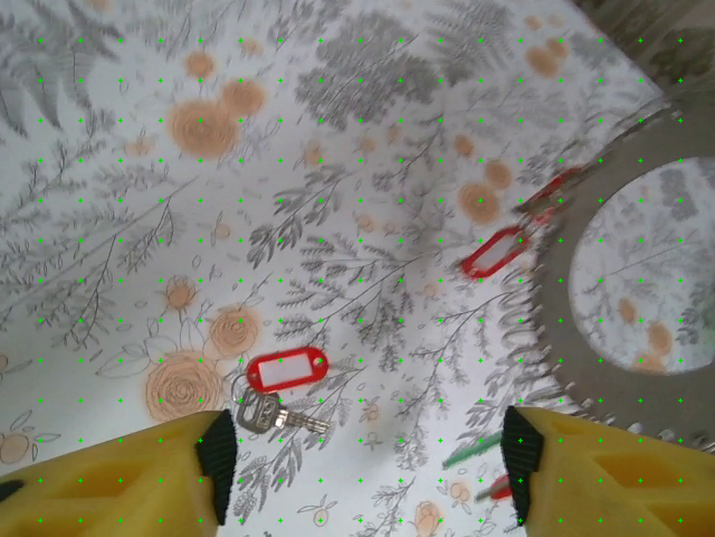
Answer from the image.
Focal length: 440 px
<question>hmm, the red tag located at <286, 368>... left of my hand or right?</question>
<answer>left</answer>
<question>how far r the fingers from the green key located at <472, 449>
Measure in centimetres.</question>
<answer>~22.0 cm</answer>
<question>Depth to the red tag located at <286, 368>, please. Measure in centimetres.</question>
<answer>~26.0 cm</answer>
